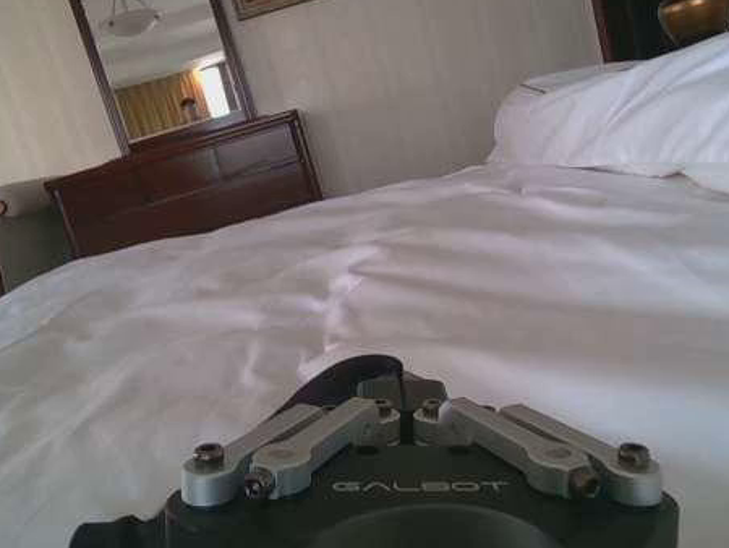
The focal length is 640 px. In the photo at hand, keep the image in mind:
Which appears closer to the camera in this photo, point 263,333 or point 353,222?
point 263,333

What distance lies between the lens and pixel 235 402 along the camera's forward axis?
414mm

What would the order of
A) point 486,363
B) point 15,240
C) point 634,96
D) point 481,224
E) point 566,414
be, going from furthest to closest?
point 15,240 → point 634,96 → point 481,224 → point 486,363 → point 566,414

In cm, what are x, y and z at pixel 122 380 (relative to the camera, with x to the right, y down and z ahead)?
(-19.6, 8.6, 51.8)

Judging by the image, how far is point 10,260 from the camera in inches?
103.82

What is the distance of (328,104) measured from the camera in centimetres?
316.7

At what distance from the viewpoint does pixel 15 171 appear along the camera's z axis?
3.17 meters

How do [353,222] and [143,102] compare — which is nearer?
[353,222]

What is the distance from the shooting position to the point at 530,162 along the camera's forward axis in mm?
1134

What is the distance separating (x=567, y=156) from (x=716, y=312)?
634 mm

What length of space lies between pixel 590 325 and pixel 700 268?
0.282 ft

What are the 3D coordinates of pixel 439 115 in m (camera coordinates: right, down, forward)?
(0.382, -0.807, 3.199)

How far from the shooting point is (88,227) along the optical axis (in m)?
2.81

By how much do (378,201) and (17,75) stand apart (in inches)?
106.61

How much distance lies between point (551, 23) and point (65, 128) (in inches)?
98.06

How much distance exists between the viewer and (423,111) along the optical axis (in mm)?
3190

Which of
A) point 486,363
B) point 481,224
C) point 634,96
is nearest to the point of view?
point 486,363

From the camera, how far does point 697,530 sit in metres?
0.22

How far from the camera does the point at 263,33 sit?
3075mm

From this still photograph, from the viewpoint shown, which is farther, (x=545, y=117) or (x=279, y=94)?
(x=279, y=94)

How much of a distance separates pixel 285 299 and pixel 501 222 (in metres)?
0.23

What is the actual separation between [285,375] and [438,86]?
2.94m

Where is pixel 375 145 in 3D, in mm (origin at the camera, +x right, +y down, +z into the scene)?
(53, -661, 3220)
